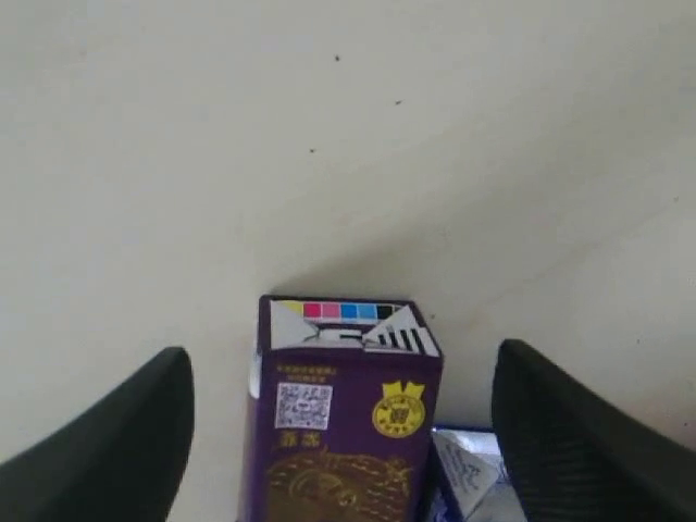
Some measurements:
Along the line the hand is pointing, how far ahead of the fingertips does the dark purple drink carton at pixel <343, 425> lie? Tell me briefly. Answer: Estimated 0.5 in.
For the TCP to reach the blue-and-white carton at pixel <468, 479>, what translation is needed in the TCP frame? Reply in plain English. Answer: Roughly 1.4 in to the right, 2.0 in down and 0.9 in forward.
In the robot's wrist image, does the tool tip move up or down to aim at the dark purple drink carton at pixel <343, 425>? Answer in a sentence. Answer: The answer is down.
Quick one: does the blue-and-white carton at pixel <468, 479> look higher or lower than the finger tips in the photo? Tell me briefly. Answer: In the photo, the blue-and-white carton at pixel <468, 479> appears lower than the finger tips.
